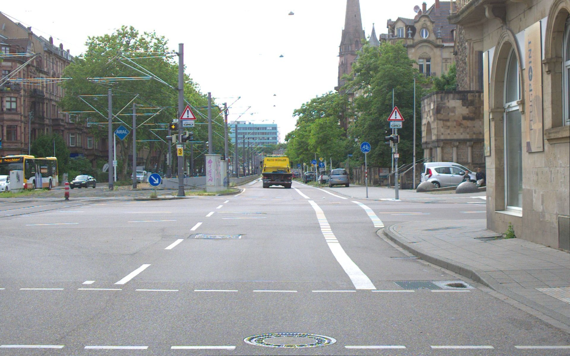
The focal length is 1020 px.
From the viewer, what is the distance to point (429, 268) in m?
15.7

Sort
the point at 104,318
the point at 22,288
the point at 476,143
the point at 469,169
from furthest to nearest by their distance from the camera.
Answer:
1. the point at 476,143
2. the point at 469,169
3. the point at 22,288
4. the point at 104,318

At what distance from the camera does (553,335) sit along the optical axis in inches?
355

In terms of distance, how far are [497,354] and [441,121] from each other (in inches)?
2624

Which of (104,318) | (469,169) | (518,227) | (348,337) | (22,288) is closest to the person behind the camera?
(348,337)

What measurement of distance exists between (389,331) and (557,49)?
8991 millimetres

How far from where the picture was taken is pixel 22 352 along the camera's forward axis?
8.03 metres

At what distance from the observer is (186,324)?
955 centimetres

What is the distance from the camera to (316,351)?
817 cm

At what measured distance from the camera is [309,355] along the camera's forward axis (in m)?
7.98

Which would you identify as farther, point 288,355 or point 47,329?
point 47,329

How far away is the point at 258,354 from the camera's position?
8013mm

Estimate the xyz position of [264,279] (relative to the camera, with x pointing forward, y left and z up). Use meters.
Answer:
(13.85, 0.25, -1.42)

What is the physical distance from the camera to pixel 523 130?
2095 cm

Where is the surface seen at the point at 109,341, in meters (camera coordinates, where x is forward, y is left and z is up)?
(8.62, 1.47, -1.40)

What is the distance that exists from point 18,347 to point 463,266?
823cm

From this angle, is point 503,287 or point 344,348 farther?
point 503,287

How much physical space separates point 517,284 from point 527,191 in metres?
8.47

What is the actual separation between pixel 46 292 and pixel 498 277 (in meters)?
5.77

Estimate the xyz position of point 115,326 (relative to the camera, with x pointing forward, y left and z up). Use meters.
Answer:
(9.38, 1.54, -1.39)

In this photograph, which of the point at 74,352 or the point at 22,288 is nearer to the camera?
the point at 74,352

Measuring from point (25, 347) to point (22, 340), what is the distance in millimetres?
211

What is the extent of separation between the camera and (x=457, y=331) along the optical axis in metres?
9.14
